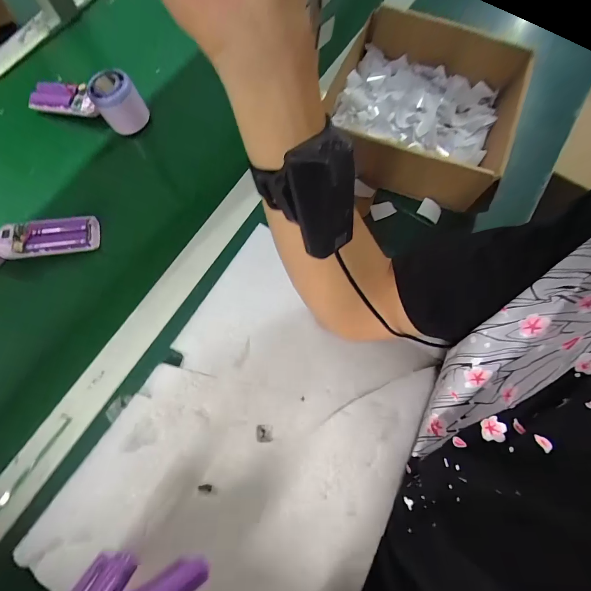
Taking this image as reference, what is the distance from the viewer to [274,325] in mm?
348

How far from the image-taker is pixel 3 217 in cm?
55.9

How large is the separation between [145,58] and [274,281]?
57.9 cm

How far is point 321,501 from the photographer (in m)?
0.296

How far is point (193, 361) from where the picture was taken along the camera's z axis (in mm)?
342

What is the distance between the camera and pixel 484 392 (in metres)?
0.248

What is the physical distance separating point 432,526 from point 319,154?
0.851 feet

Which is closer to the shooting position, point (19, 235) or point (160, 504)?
point (160, 504)

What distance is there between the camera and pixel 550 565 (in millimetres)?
148

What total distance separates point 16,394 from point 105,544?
1.024 feet

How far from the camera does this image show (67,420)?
1.089ft

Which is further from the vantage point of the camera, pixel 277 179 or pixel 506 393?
pixel 506 393

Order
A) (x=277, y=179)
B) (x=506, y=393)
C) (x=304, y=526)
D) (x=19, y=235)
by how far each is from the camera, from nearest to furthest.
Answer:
(x=277, y=179)
(x=506, y=393)
(x=304, y=526)
(x=19, y=235)

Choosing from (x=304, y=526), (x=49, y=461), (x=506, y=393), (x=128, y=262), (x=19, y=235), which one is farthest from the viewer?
(x=128, y=262)

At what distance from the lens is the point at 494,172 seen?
33.1cm

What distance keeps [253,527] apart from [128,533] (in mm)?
115

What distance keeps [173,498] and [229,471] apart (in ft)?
0.186

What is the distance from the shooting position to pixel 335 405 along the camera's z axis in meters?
0.320

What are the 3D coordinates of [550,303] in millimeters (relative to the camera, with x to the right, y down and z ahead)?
(175, 6, 221)

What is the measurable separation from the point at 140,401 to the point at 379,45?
54.6 cm

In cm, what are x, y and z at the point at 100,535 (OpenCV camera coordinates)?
(-18.1, 22.3, 29.4)

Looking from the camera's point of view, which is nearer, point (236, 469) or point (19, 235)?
point (236, 469)

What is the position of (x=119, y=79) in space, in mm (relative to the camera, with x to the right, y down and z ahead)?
(-222, -273, 394)
